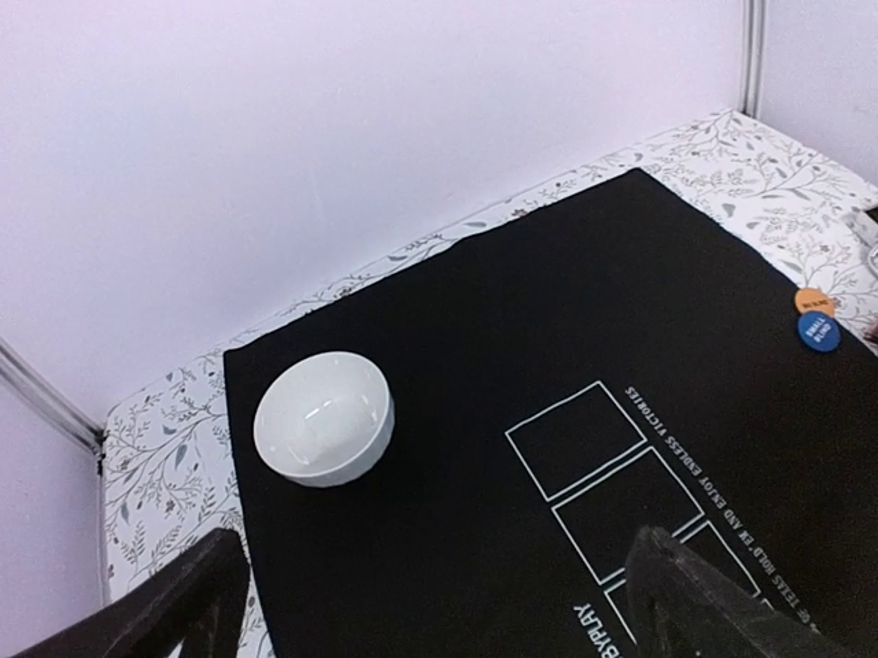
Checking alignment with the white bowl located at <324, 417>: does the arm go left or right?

left

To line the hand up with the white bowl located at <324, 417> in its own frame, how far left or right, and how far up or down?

left by 9.8 centimeters and down by 16.0 centimeters

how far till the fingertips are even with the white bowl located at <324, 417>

roughly 26.3 centimeters

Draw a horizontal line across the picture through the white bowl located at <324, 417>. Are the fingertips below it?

yes

